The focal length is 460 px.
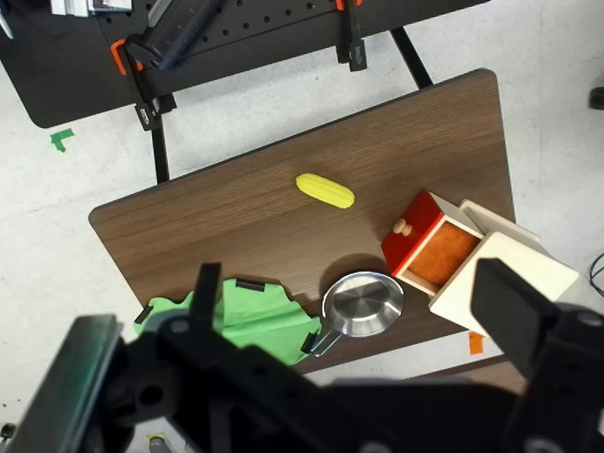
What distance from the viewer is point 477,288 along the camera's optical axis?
165 millimetres

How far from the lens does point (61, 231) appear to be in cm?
149.3

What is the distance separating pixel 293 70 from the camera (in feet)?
4.115

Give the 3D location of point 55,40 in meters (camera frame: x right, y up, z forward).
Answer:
(-0.307, 0.232, 0.558)

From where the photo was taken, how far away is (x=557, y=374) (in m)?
0.094

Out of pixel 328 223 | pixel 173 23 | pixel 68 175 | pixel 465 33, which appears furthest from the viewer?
pixel 68 175

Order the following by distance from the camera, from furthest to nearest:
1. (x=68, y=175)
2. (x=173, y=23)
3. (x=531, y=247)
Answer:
1. (x=68, y=175)
2. (x=531, y=247)
3. (x=173, y=23)

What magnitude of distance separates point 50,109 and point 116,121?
0.772 m

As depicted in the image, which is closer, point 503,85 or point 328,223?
point 328,223

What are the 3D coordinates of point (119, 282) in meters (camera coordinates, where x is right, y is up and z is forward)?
(-0.648, -0.198, 1.603)

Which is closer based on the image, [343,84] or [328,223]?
[328,223]

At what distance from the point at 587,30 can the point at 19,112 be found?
5.084 feet

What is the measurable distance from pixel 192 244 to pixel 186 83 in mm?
257

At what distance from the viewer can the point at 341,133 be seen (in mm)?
654

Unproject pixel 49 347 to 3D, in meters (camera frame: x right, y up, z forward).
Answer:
(-0.982, -0.471, 1.735)

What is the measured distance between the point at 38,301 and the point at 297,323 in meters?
1.269

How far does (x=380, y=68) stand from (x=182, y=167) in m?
0.633

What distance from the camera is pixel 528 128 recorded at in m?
1.333

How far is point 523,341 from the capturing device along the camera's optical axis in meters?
0.138

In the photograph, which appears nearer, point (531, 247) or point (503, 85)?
point (531, 247)

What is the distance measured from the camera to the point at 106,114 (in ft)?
4.295

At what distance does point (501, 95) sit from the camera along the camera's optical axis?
1.287 meters

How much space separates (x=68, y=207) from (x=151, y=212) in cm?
91.6
